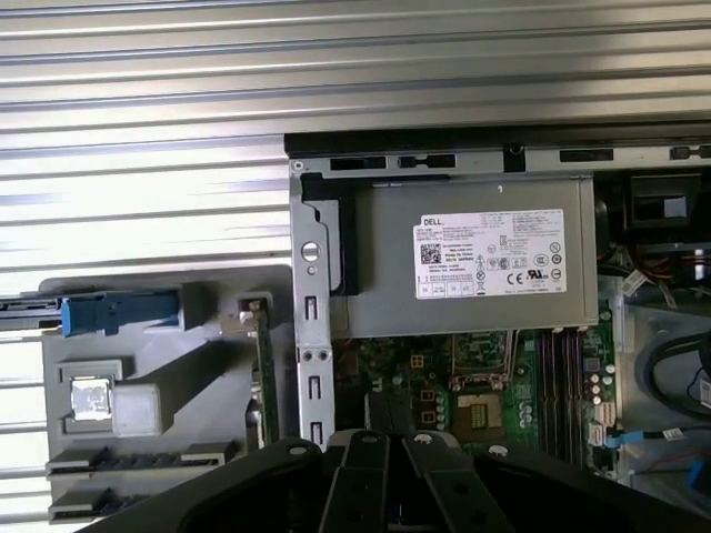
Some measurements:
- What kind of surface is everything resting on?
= Everything is resting on a shiny, ridged metal surface.
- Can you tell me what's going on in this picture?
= A black gripper hovers over an opened desktop computer with its power supply and green circuit board exposed, next to a gray tray holding several parts.
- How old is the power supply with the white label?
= I can't tell how old the power supply is just from this photo.
- Range to the ram at (263, 383) in millimeters?
= 299
